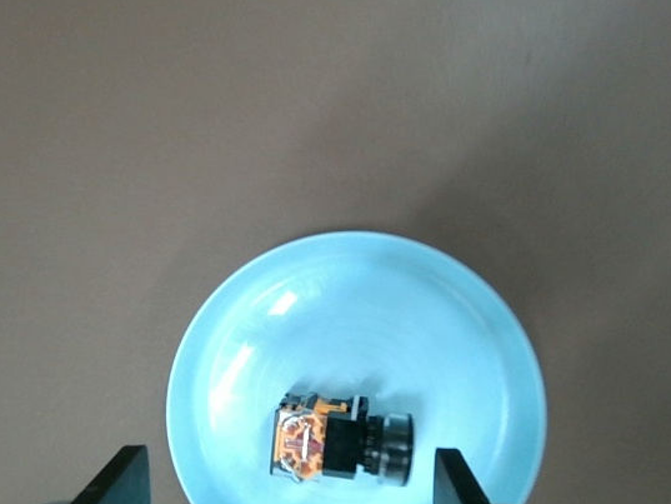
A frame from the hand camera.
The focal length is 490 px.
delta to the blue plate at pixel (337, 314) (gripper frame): right by 1.8 centimetres, up by 4.4 centimetres, forward by 7.9 centimetres
